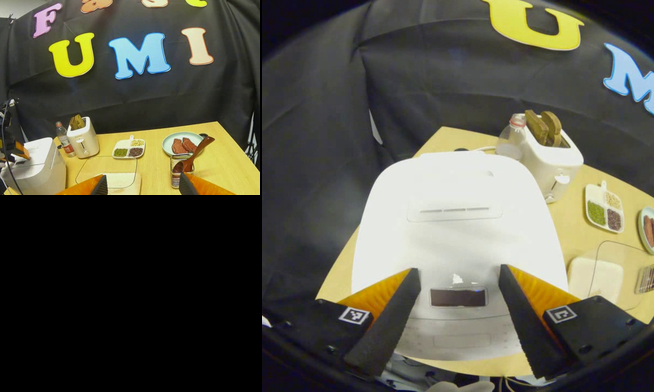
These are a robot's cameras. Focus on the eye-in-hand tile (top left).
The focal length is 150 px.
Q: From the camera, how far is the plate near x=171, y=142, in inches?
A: 24.5 inches
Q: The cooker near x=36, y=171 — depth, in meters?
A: 0.319 meters
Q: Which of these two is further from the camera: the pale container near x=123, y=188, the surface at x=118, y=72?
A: The surface at x=118, y=72
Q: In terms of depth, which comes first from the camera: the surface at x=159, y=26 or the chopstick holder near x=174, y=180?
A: The chopstick holder near x=174, y=180
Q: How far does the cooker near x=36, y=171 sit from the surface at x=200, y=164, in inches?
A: 23.1 inches
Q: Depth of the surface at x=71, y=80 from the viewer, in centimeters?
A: 87.7 centimeters
